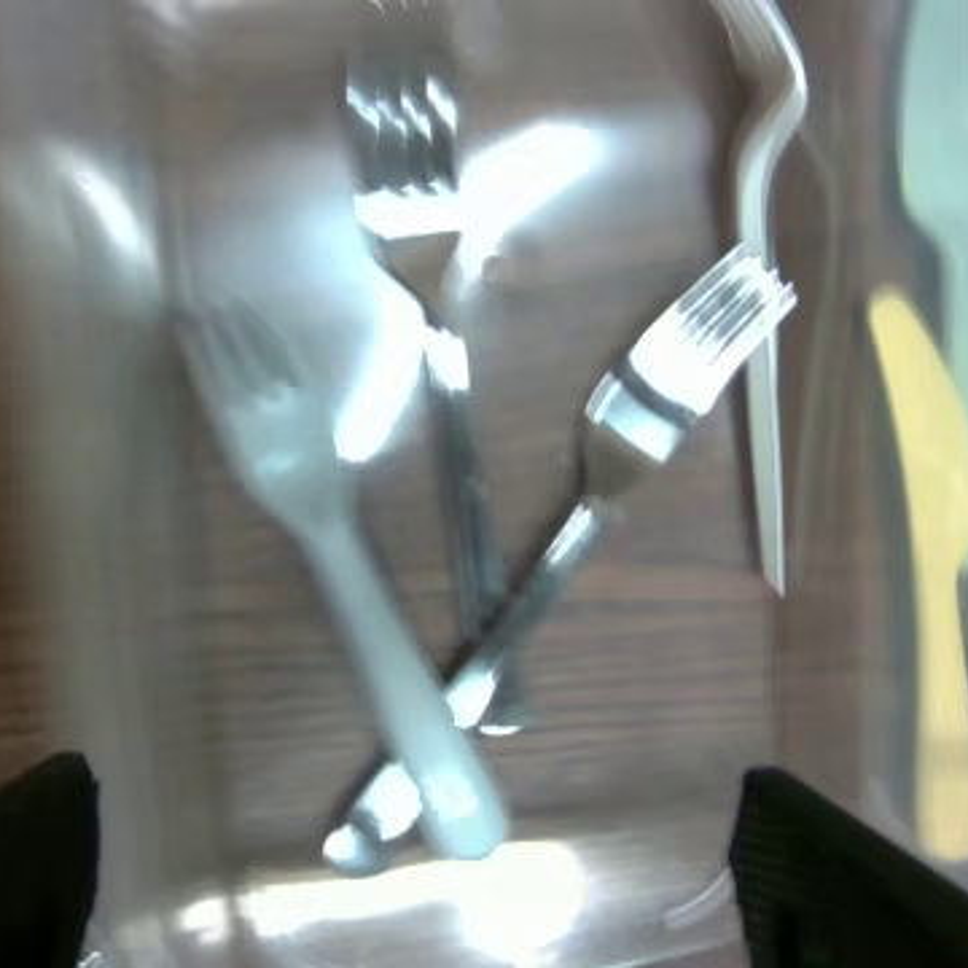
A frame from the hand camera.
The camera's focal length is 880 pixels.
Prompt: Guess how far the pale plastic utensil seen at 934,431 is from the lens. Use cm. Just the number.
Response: 24.2

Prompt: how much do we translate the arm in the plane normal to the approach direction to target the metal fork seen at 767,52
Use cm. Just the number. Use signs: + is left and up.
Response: (-9.0, 7.5)

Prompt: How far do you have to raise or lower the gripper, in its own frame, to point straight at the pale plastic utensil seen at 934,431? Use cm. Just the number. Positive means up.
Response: -2.0

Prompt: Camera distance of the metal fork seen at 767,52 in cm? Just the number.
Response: 22.3

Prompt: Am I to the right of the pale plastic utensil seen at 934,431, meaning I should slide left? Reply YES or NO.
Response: NO

